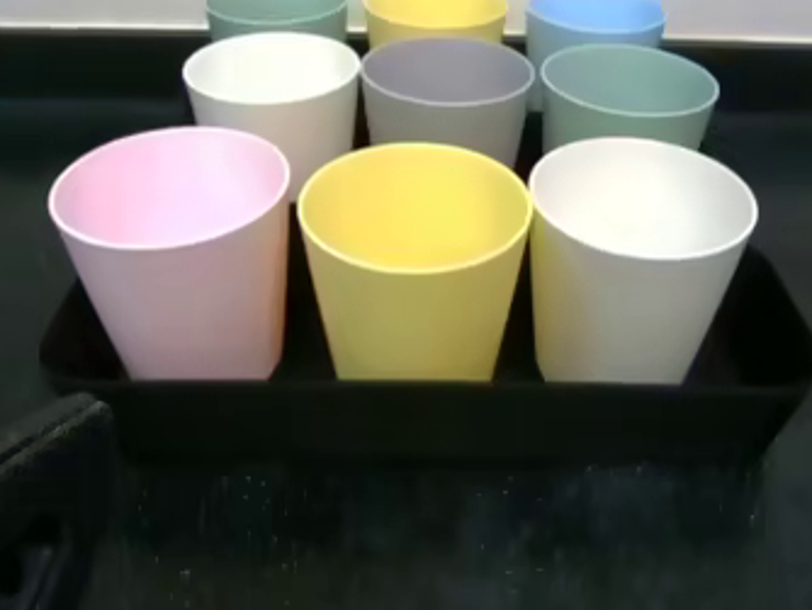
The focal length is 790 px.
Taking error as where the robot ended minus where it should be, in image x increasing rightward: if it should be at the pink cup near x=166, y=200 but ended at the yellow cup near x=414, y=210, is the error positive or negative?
positive
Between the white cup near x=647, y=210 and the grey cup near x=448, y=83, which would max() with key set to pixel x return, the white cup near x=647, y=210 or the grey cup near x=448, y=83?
the white cup
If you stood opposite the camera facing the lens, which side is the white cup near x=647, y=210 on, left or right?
left
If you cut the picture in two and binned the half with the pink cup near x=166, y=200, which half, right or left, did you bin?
left
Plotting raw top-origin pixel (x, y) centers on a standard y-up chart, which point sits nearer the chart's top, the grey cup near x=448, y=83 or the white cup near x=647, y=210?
the white cup
